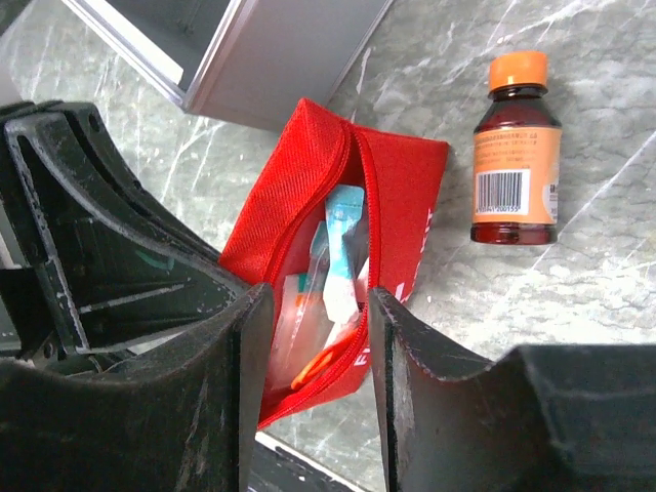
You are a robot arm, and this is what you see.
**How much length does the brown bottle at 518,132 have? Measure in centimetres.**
About 9.9 cm.

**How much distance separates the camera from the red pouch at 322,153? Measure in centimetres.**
16.3 cm.

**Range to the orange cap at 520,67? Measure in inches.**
I'd say 8.2 in.

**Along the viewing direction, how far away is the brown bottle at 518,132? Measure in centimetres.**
Roughly 20.1 cm from the viewpoint.

